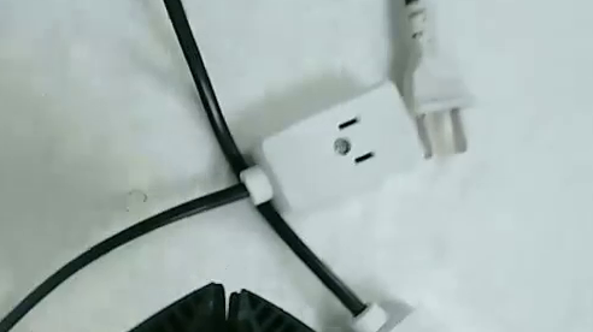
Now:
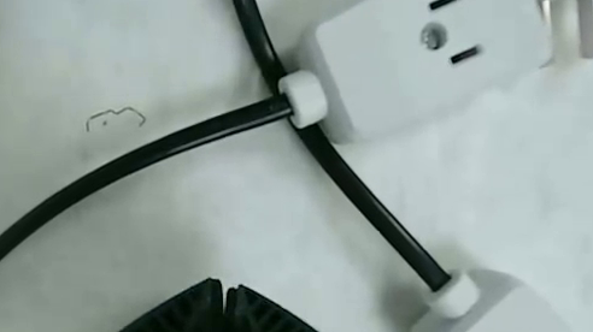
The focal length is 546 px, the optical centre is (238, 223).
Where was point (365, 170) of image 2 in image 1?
[305, 231]
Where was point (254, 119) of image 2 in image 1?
[224, 199]
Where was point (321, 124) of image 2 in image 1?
[270, 202]
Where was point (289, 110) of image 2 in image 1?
[247, 193]
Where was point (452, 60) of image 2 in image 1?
[356, 161]
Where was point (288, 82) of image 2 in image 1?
[245, 175]
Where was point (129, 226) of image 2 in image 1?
[136, 275]
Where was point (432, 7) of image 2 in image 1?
[340, 127]
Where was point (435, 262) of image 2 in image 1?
[355, 297]
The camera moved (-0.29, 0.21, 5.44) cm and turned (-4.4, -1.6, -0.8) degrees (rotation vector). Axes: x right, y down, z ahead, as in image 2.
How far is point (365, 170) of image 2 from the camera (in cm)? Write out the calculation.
In image 1: (305, 231)
Lens distortion: small
Without the rotation = (305, 231) rotated by (4.4, 1.6, 0.8) degrees = (321, 190)
Shift in x = 321 - 365 = -44 px
Pixels from centre = 321 - 238 = 83 px
Depth = (focal length * move right - pixels from centre * move ahead) / shift = (546 * (-0.29) - 83 * 5.44) / (-44) = (-158.34 - 451.52) / (-44) = -609.86 / (-44) = 13.9 cm
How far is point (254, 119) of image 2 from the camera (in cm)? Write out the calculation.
In image 1: (224, 199)
Lens distortion: small
Without the rotation = (224, 199) rotated by (4.4, 1.6, 0.8) degrees = (240, 157)
Shift in y = 157 - 119 = 38 px
Pixels from centre = 157 - 223 = -66 px
Depth = (focal length * move down - pixels from centre * move ahead) / shift = (546 * 0.21 - (-66) * 5.44) / 38 = (114.66 - (-359.04)) / 38 = 473.7 / 38 = 12.5 cm
